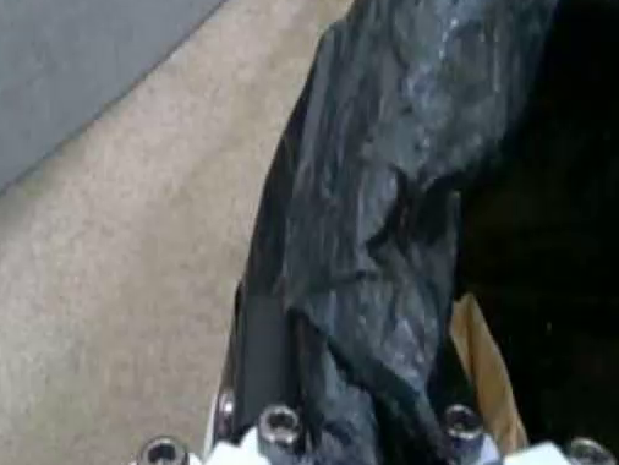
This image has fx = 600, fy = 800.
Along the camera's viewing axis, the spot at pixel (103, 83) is 61 cm out.
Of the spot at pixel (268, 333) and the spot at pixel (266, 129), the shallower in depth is the spot at pixel (268, 333).
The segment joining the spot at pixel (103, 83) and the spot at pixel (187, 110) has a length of 9 cm.
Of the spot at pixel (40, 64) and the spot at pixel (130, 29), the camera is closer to the spot at pixel (40, 64).
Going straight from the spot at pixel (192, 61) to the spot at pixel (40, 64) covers 20 cm.
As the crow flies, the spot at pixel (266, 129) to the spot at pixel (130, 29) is 16 cm.
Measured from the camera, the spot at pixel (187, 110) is 65 cm away.
